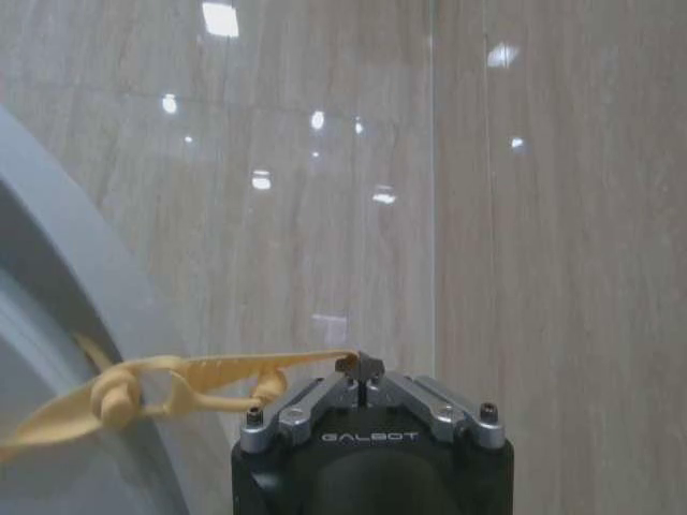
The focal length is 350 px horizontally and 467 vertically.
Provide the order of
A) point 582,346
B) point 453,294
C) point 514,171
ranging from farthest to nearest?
point 453,294 → point 514,171 → point 582,346

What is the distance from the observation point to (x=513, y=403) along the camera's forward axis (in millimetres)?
467

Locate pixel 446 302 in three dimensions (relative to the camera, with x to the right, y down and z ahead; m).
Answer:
(0.192, 0.060, 0.680)

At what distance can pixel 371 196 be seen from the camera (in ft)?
2.410

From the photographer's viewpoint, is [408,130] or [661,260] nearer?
[661,260]

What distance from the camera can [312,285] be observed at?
2.268ft

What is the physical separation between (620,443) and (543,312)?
0.432 feet

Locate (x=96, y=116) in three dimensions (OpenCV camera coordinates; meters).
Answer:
(-0.538, -0.231, 0.736)

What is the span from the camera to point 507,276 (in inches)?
19.30

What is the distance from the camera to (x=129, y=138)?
736 mm

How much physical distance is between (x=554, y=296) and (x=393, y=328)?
0.324 metres

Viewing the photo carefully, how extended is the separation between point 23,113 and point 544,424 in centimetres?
102.7

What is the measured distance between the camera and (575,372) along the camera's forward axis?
0.354 metres

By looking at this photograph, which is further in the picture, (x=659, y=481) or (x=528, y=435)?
(x=528, y=435)

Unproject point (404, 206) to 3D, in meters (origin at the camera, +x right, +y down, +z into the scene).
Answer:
(0.118, -0.086, 0.730)

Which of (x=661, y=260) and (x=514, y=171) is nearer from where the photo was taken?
(x=661, y=260)

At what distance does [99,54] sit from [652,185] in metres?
0.973

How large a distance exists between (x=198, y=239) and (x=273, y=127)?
9.57 inches

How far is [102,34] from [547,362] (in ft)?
3.205

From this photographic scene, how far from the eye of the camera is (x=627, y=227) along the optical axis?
29.7 centimetres

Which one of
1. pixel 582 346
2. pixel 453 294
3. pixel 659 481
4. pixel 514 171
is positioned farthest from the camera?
pixel 453 294

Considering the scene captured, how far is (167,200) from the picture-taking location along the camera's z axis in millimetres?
721

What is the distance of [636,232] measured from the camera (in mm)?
289
